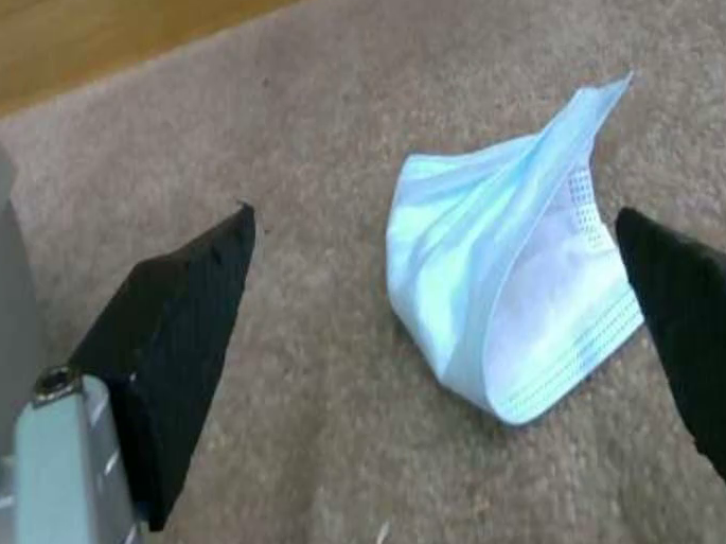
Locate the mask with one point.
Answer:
(509, 281)

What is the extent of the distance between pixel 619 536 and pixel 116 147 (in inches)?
16.50

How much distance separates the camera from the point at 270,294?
0.240 metres

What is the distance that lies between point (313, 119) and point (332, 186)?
0.075 meters

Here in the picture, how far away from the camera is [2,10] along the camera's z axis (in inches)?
22.09

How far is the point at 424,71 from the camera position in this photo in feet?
1.104

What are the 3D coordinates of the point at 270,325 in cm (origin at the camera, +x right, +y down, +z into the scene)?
(-4.0, 1.7, 22.6)

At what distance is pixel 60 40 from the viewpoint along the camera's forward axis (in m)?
0.574

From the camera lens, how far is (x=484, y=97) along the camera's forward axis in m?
0.289

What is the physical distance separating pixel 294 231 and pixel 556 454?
15.8 centimetres

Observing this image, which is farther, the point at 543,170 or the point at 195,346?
the point at 543,170

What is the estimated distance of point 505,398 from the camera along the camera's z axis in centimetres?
15.7

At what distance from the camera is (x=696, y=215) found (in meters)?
0.185

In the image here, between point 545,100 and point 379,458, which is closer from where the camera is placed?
point 379,458

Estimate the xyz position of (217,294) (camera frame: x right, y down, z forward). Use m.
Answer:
(-0.031, 0.004, 0.114)

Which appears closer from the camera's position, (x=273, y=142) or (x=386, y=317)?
(x=386, y=317)

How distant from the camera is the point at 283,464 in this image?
0.179 m

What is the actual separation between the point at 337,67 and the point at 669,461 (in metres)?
0.311
